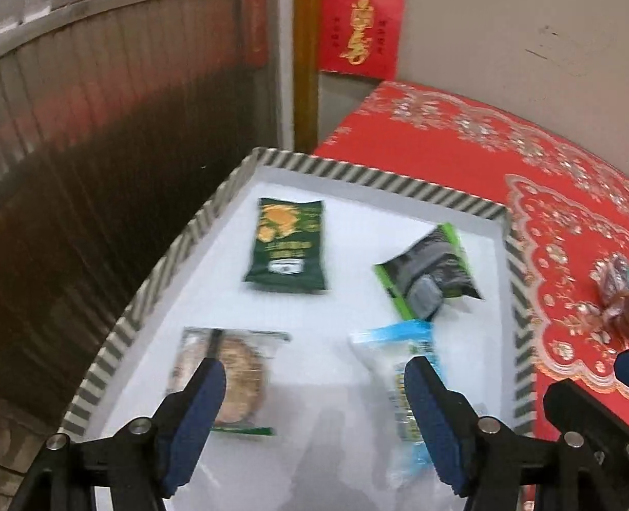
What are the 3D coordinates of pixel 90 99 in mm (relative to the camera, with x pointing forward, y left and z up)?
(248, 240, 174)

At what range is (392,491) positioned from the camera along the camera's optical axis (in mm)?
123

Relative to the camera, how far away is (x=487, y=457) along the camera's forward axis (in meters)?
0.056

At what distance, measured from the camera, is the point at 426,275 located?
0.605ft

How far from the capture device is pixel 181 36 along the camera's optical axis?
32.7 cm

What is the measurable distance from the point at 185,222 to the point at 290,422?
0.427 metres

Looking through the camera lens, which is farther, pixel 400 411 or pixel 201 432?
pixel 400 411

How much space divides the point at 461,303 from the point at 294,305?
0.116 m

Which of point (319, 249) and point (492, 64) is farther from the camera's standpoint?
point (492, 64)

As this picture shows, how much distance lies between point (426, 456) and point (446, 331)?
0.281 feet

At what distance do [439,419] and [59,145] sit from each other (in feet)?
1.225

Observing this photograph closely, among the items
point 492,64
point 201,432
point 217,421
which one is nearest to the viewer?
point 201,432

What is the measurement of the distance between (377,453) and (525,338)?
108mm

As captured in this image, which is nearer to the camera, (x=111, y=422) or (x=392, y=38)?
(x=111, y=422)

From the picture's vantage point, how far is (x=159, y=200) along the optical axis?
0.417m

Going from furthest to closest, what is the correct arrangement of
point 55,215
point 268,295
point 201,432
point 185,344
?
point 55,215 > point 268,295 > point 185,344 > point 201,432

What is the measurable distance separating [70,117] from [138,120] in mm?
103

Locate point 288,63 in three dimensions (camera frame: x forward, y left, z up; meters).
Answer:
(0.572, 0.053, 0.401)

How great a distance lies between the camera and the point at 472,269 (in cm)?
22.6

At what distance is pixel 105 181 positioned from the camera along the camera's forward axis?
1.020ft

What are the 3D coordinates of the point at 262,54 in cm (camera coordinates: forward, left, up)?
(51.9, 10.0, 39.2)

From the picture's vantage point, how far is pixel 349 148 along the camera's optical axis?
1.139 ft

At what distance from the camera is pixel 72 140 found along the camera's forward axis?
247 mm
